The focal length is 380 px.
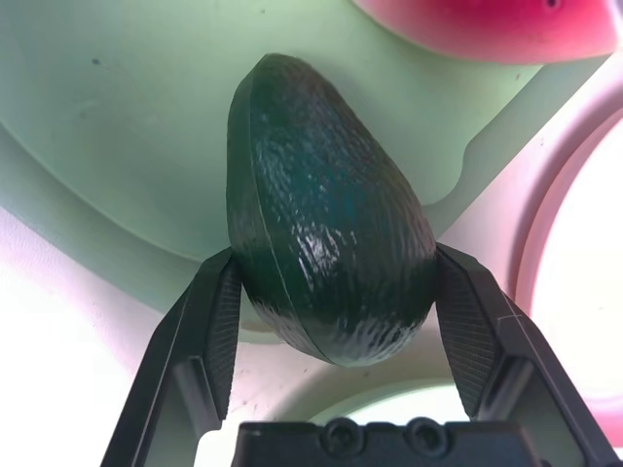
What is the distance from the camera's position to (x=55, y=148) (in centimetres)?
12.2

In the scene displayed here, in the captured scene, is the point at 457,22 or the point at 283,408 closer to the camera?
the point at 457,22

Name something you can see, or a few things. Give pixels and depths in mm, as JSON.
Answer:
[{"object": "avocado", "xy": [331, 214], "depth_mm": 91}]

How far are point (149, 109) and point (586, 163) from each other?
0.179m

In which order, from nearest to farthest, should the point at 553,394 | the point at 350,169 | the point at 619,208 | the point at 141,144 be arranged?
the point at 553,394 → the point at 350,169 → the point at 141,144 → the point at 619,208

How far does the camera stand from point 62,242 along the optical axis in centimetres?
12.8

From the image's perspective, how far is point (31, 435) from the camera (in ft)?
0.448

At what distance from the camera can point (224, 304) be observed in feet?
0.320

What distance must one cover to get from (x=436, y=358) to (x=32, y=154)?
0.585 ft

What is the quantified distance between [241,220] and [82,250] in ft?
0.218

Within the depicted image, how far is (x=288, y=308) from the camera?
0.315 ft

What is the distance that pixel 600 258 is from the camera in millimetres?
188

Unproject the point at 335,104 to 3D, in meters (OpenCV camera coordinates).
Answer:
(0.008, -0.035, 0.103)

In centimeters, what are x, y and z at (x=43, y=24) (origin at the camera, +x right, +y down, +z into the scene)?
(-7.9, -6.3, 11.4)

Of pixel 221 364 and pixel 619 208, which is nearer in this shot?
pixel 221 364

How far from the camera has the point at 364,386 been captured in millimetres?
169

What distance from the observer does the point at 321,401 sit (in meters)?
0.165

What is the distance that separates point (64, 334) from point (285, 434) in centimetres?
10.9
